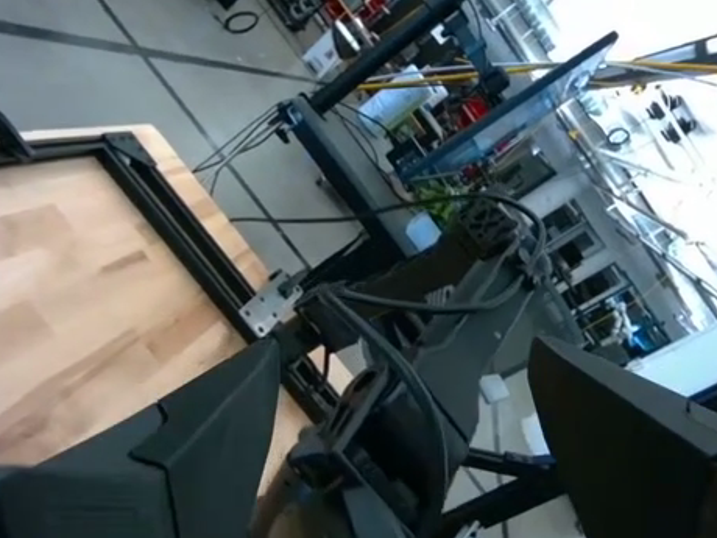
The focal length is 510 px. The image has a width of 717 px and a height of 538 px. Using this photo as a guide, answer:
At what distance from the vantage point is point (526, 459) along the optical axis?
694mm

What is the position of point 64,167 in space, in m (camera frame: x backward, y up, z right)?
(-0.609, 0.123, -0.356)

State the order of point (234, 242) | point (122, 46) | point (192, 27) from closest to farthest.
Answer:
1. point (234, 242)
2. point (122, 46)
3. point (192, 27)

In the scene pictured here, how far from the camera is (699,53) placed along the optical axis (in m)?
2.49

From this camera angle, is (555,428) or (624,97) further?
(624,97)

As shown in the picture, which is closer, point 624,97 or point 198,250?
point 198,250

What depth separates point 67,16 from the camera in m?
2.50

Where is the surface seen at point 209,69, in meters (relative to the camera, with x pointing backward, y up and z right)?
(-3.585, 1.419, -1.061)

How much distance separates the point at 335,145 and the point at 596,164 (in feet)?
14.52

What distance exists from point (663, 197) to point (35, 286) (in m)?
5.20

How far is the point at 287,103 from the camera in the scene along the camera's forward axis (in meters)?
1.14

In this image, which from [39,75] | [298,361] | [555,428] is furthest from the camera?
[39,75]

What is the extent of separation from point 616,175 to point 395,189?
4.27 m

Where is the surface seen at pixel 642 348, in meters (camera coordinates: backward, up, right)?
(-4.583, -0.729, 2.604)

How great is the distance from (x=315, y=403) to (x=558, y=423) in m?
0.65

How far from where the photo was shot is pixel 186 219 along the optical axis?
72.8cm

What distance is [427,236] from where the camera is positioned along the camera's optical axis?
112.6 centimetres

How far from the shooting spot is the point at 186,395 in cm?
7.7

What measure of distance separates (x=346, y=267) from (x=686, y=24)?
151.40 inches

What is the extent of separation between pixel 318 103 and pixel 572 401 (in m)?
1.15

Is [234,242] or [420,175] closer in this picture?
[234,242]

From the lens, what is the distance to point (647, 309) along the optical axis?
460.7 cm

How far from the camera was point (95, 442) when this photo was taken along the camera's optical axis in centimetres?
6.4
